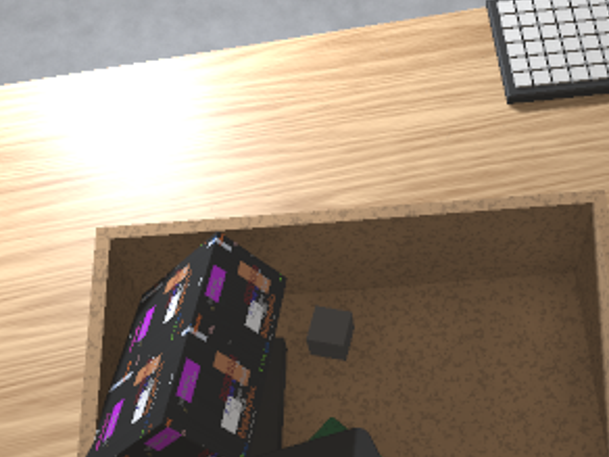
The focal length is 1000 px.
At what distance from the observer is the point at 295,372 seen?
85.3 cm

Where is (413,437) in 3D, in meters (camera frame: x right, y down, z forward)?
(0.089, 0.171, 0.811)

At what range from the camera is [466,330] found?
85.4 centimetres

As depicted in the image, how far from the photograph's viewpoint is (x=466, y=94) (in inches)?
38.88

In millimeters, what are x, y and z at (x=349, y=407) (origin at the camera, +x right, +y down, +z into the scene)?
(37, 149, 831)

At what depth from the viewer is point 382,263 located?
848mm

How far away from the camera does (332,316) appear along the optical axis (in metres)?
0.84

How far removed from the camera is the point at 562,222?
2.614 ft

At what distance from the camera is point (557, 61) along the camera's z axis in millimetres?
976

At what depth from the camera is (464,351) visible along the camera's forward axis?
0.84 metres

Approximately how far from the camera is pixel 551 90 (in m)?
0.96
